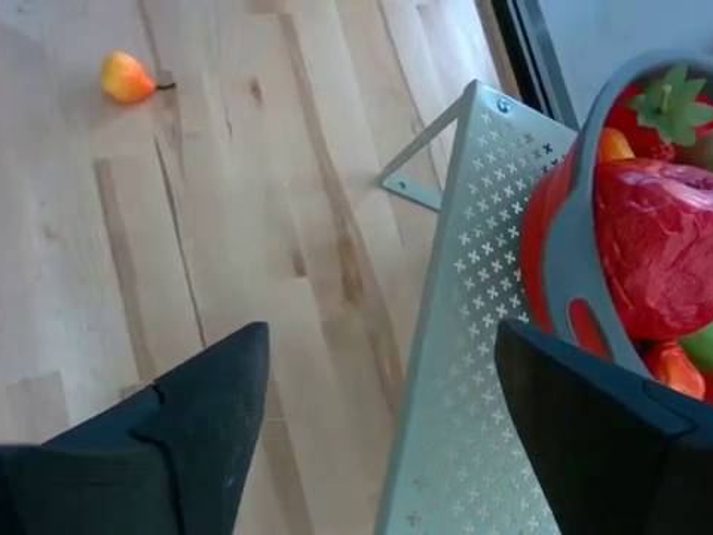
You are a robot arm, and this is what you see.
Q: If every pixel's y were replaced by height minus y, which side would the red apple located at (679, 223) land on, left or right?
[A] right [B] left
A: [A]
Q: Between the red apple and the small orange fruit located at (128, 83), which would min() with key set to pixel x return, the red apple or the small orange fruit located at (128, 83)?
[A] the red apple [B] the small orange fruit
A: [B]
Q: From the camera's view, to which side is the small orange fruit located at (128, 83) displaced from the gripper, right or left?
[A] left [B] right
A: [A]
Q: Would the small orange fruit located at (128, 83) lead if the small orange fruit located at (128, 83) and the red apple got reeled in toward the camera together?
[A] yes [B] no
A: [B]
